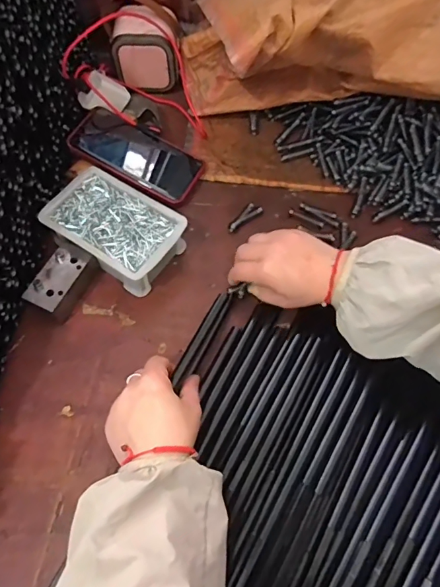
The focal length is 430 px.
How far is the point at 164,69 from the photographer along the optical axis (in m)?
0.60

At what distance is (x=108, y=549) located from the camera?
288 millimetres

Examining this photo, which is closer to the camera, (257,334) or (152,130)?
(257,334)

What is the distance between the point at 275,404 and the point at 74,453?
20.4 cm

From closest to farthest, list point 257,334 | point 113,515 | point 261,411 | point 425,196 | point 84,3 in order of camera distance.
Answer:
point 113,515 → point 261,411 → point 257,334 → point 425,196 → point 84,3

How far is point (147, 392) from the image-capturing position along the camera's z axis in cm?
37.6

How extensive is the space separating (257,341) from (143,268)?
0.484 ft

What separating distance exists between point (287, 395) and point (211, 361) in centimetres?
8.7

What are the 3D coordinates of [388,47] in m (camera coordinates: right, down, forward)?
(0.173, -0.252, 0.444)

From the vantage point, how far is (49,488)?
1.333 ft

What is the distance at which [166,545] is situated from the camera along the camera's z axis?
29.2 cm

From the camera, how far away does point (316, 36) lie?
447mm

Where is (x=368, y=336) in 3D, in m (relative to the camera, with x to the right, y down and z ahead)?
(0.135, 0.038, 0.390)

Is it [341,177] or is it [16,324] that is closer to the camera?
[16,324]

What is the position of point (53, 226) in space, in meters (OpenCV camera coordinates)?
(-0.185, -0.075, 0.480)

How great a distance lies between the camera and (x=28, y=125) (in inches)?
18.91

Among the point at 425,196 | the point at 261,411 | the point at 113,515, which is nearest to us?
the point at 113,515

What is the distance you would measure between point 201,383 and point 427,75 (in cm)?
40.0

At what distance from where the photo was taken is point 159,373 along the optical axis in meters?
0.39

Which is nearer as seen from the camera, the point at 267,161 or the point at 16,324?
the point at 16,324

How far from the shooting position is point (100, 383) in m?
0.45

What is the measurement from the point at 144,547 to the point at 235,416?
0.17 meters

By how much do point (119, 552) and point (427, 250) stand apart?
0.35 meters
